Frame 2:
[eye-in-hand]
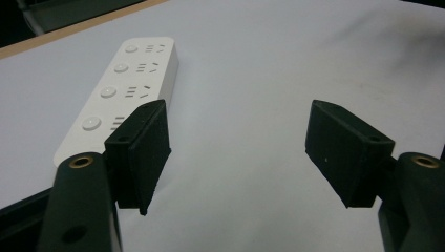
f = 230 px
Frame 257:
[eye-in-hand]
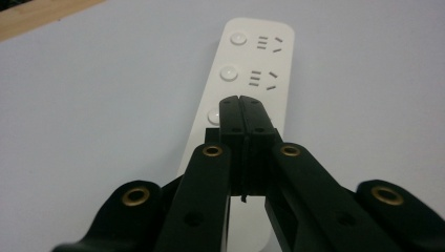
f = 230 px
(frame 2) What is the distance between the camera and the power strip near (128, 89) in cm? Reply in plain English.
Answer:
The depth is 22.5cm.
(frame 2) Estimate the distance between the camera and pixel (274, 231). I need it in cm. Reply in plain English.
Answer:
Its depth is about 15.6cm.
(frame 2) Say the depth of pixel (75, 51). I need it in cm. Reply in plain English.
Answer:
The camera is 35.5cm from pixel (75, 51).
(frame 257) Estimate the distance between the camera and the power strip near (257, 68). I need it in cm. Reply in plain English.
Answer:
19.6cm from the camera.
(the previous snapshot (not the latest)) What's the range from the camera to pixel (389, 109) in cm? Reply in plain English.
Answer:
I'd say 23.3cm.
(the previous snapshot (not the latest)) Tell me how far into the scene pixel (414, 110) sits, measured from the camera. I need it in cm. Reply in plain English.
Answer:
It's about 23.1cm away.
